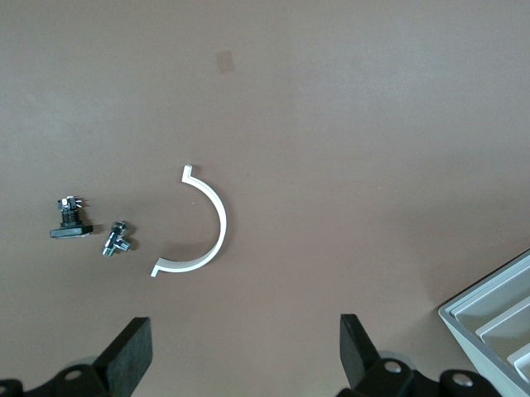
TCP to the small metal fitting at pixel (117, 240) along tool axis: 35.4 cm.
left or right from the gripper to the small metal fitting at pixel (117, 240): Left.
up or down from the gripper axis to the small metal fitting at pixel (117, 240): Down.
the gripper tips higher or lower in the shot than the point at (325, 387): Higher.
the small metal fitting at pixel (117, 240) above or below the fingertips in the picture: Above.
